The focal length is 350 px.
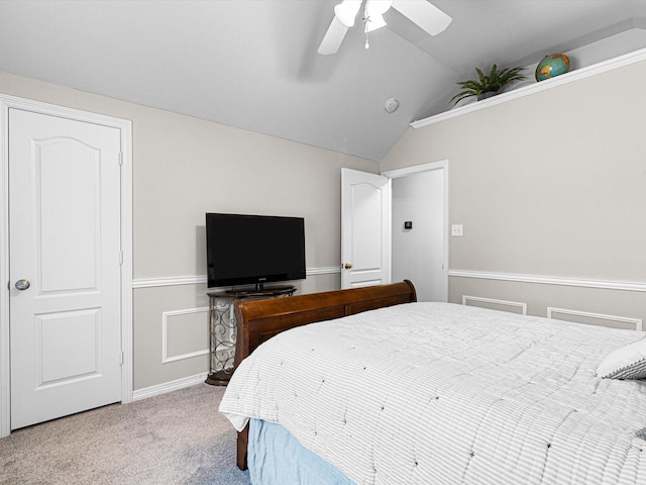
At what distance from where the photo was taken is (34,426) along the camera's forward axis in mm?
2301

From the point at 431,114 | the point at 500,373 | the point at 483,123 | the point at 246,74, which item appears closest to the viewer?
the point at 500,373

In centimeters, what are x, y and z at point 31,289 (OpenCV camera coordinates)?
(-190, 31, 231)

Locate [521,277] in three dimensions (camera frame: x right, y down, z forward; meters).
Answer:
(1.76, 0.31, 3.14)

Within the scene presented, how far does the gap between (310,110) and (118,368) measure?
8.93 ft

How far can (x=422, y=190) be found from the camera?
5.11m

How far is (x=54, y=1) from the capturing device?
2023 millimetres

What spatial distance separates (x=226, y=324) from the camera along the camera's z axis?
3.18 m

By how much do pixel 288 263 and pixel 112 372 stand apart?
165cm

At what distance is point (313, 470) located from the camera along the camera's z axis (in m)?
1.33

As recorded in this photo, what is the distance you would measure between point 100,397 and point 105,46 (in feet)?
7.95

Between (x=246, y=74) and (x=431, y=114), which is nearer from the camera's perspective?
(x=246, y=74)

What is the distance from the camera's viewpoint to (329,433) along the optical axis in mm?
1220

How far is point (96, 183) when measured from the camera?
2.53 m

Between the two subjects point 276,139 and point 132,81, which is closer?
point 132,81

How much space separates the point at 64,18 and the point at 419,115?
10.7 feet

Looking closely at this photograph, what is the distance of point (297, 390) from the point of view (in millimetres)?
1373

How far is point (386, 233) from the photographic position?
4.28 meters

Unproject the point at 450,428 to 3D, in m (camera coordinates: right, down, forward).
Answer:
(0.34, 0.50, 0.94)

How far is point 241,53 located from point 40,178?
5.37ft

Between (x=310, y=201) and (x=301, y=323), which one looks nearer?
(x=301, y=323)

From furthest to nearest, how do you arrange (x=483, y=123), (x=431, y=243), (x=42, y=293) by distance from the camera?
1. (x=431, y=243)
2. (x=483, y=123)
3. (x=42, y=293)

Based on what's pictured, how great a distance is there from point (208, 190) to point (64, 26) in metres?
1.39
